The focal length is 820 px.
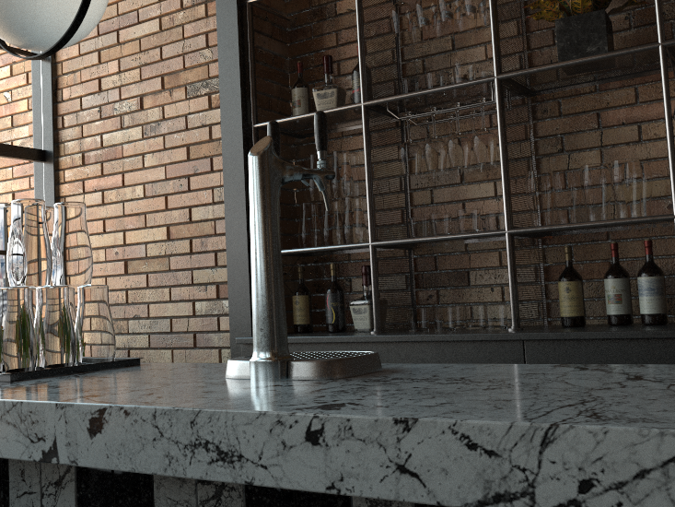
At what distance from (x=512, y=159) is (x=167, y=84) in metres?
1.71

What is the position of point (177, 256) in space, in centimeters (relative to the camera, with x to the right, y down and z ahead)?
(-75, 2, 377)

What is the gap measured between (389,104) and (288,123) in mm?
495

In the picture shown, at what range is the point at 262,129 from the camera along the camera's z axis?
3655mm

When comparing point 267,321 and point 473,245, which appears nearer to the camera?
point 267,321

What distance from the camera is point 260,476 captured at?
3.64 feet

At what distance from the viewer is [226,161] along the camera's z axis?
3.62 metres

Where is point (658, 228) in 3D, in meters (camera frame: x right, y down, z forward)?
(1.18, -0.09, 3.07)

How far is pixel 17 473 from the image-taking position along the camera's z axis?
169 cm

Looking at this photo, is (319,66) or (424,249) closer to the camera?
(424,249)

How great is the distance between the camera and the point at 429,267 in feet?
11.7

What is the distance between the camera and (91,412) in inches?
50.6

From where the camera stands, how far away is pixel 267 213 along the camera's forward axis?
1544 millimetres

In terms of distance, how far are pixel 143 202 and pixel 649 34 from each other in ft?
7.61

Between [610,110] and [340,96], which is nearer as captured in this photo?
[610,110]

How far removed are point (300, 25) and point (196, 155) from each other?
2.72 ft

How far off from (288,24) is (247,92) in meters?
0.55

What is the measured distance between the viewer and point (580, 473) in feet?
2.92

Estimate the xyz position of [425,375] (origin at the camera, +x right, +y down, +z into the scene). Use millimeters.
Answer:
(160, 221, 1499)

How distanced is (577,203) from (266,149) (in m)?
1.82

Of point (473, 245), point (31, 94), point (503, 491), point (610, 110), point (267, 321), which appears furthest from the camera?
point (31, 94)

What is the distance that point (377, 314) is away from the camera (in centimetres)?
327

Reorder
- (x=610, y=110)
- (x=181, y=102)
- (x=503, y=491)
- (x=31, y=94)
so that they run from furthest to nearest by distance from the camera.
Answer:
(x=31, y=94)
(x=181, y=102)
(x=610, y=110)
(x=503, y=491)
